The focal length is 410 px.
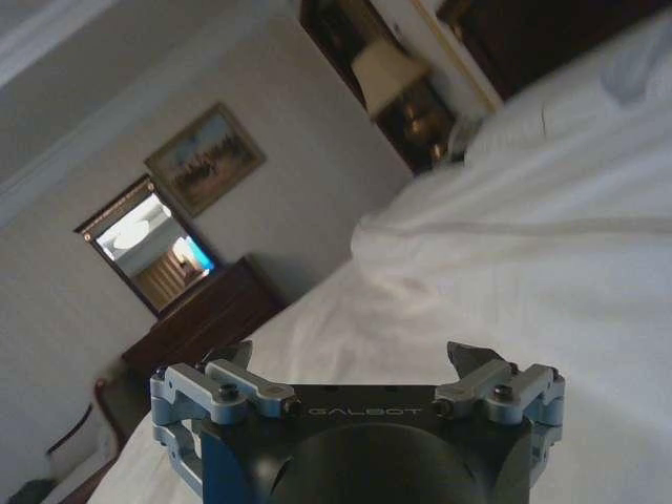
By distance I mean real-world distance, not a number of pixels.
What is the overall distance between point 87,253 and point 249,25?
7.436 ft

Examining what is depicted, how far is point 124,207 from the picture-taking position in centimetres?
326.2

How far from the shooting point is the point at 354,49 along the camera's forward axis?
311.2cm

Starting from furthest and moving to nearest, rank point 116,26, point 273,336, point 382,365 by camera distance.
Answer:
point 116,26 → point 273,336 → point 382,365

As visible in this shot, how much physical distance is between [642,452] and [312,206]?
3.263m

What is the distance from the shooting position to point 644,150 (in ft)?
1.371

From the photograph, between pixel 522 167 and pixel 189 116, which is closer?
pixel 522 167

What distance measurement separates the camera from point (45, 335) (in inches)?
128.96

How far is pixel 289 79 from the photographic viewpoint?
3.386 meters

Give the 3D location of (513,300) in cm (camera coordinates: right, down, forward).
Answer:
(18.7, 4.7, 42.0)

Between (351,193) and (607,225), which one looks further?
(351,193)

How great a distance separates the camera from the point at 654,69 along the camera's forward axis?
889mm

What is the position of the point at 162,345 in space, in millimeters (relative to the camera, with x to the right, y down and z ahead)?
(-1208, 650, 2928)

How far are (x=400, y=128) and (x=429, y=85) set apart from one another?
95.1 centimetres

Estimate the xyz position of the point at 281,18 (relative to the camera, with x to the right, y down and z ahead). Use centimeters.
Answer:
(-40.5, -195.3, 335.8)

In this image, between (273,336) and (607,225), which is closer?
(607,225)

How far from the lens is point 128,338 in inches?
132.00

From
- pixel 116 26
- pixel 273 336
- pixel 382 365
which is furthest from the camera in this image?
pixel 116 26

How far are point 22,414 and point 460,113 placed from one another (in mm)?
3946

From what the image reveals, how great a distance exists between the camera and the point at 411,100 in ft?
7.382

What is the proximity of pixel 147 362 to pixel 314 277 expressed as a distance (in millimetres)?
1429

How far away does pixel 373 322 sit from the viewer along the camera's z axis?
2.661 feet

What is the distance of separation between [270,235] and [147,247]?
989 mm
